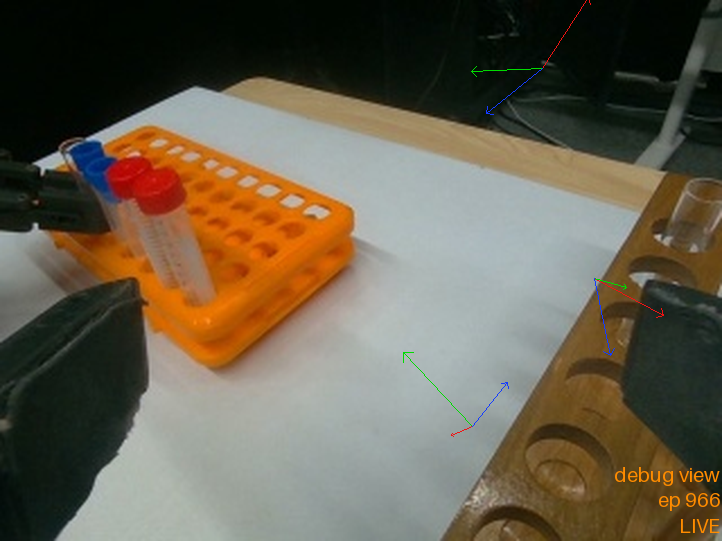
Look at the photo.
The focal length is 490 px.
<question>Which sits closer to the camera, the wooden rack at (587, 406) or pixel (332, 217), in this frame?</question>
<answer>The wooden rack at (587, 406)</answer>
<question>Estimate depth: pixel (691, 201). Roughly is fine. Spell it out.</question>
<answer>Seven inches</answer>
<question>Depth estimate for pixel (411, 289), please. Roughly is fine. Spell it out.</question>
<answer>Twelve inches</answer>
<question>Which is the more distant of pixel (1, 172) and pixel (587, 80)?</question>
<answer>Pixel (587, 80)</answer>
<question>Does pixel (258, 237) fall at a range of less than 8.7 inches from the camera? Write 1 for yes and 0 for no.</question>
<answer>0</answer>
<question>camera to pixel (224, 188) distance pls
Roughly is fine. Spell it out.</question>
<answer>Thirteen inches</answer>
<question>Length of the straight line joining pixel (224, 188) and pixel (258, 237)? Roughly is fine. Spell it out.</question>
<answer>Three inches</answer>
